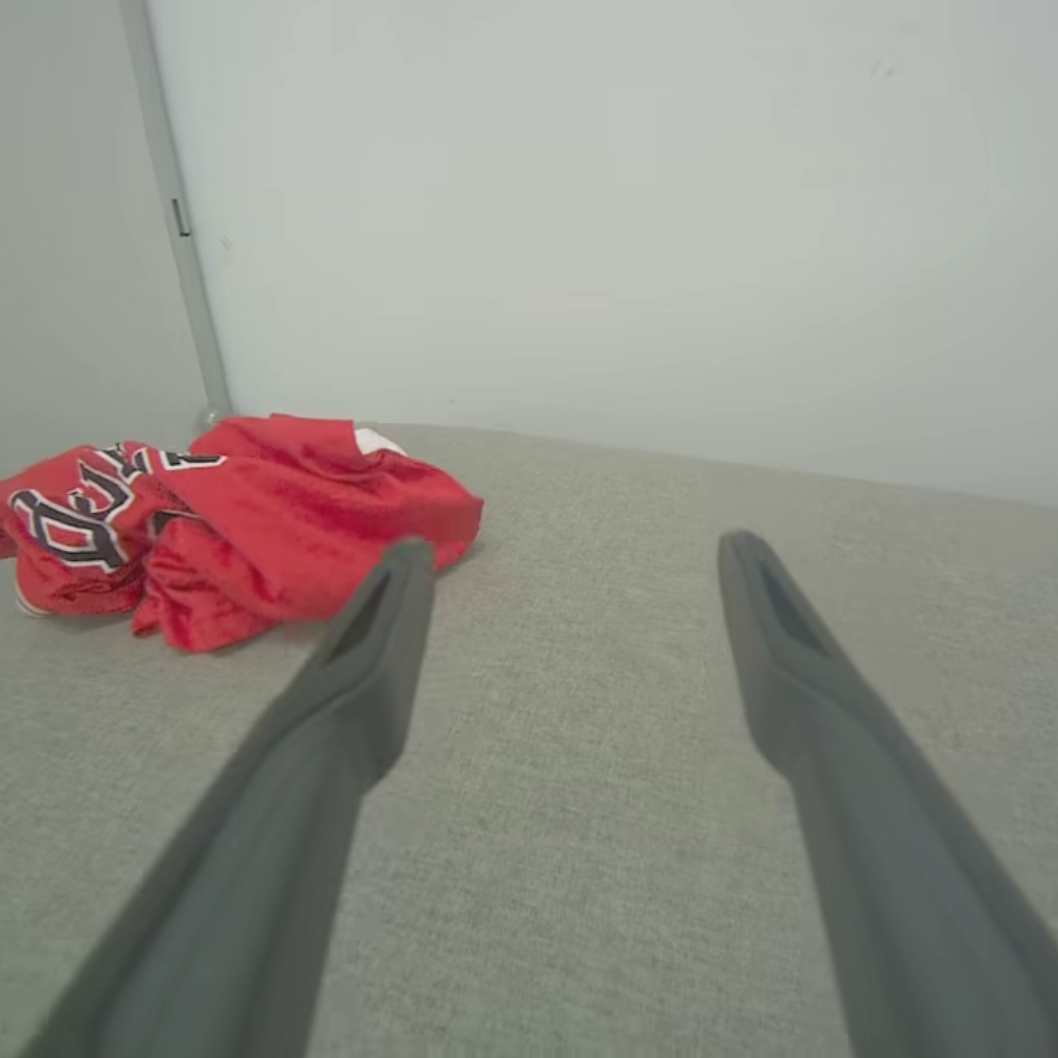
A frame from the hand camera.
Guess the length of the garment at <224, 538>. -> 8 inches
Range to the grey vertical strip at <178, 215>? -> 28 inches
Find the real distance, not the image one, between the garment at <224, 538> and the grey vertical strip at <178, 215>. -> 23 inches
